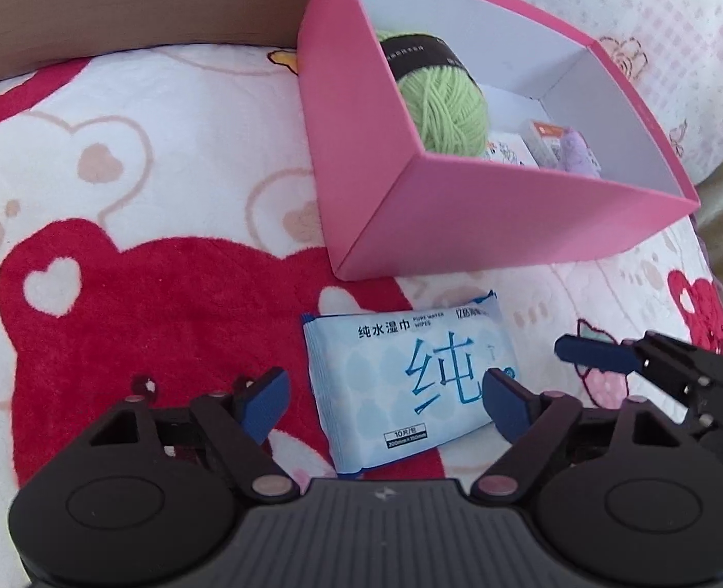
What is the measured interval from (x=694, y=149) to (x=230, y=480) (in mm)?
717

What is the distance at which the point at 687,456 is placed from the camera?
50 millimetres

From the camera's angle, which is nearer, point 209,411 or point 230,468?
point 230,468

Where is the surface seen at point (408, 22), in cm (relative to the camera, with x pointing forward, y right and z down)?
(25.4, 3.5, -22.0)

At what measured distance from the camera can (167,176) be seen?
0.20 m

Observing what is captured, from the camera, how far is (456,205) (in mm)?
152

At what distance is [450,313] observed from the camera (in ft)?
0.67

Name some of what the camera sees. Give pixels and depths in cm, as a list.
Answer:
- pink-and-white pillow (662, 44): 27.2 cm
- green yarn ball (441, 101): 19.4 cm
- small carton (546, 137): 28.6 cm
- pink box (482, 214): 16.4 cm
- blanket (122, 301): 16.6 cm

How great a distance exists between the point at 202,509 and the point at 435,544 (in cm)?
3.7

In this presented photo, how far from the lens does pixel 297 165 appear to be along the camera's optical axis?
0.23 meters

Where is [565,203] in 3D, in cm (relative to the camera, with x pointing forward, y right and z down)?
(16.6, 10.0, -4.5)

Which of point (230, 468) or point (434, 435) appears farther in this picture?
point (434, 435)

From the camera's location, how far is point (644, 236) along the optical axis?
0.872 feet

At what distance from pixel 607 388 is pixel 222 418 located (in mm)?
280

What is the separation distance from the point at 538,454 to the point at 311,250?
16.9cm

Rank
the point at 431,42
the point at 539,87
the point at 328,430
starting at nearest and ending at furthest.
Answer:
1. the point at 328,430
2. the point at 431,42
3. the point at 539,87

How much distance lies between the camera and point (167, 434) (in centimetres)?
8.9

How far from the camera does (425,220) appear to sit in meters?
0.16
